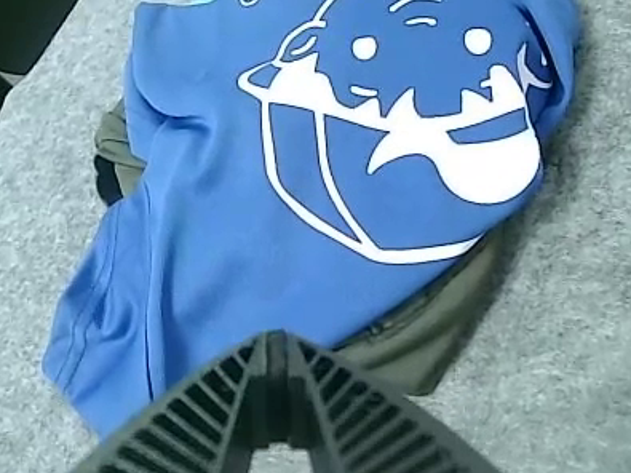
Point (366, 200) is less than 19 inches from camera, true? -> Yes
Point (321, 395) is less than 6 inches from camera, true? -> Yes
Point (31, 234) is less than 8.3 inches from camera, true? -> No
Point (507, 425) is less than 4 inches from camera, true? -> No
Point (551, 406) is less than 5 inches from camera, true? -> No
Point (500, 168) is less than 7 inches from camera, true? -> No
